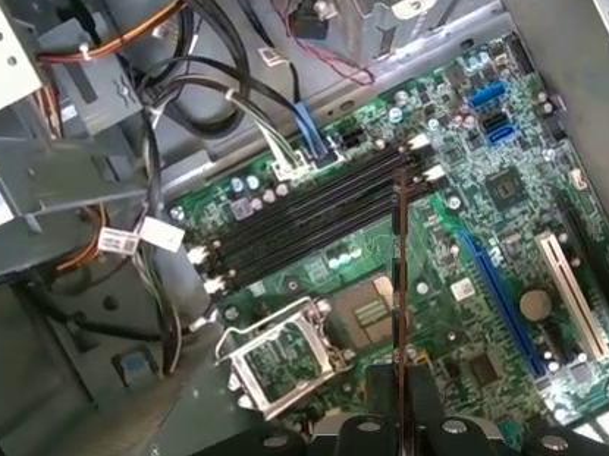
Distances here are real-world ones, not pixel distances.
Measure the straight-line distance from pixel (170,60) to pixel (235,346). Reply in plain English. The vector from pixel (170,60) to pixel (235,346) has a length of 0.174 m.
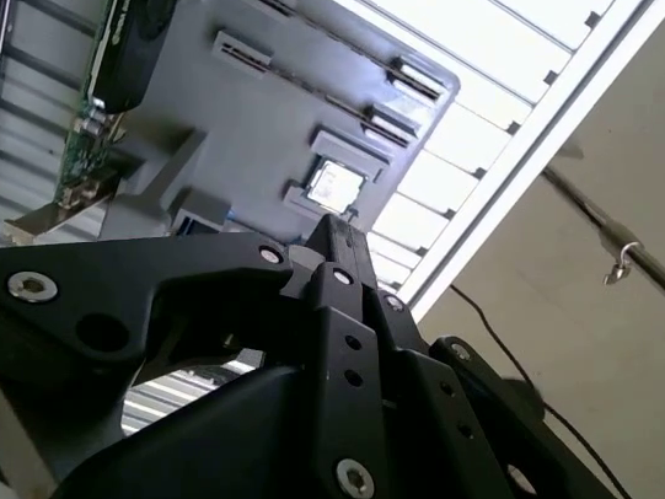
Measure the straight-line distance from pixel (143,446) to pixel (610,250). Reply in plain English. The vector from pixel (143,446) to pixel (610,250) has a length of 0.573 m.
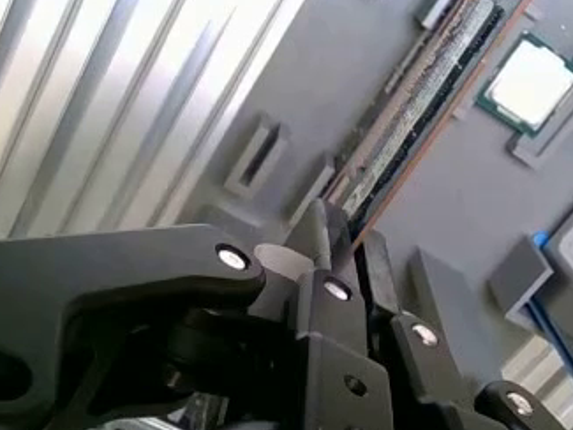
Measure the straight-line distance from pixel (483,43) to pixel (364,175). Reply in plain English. The vector from pixel (483,43) to pixel (364,175) has a length of 0.036 m.
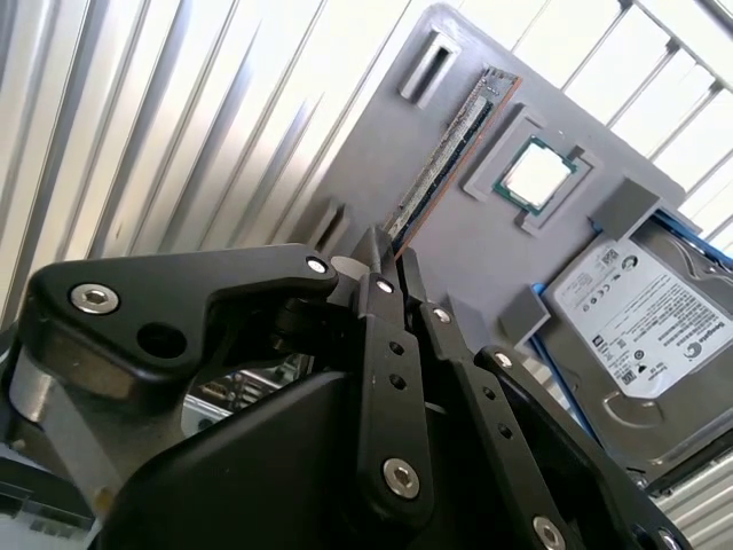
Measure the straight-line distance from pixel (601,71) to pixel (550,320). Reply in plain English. The vector from pixel (601,71) to pixel (550,320) has a length of 0.153 m.
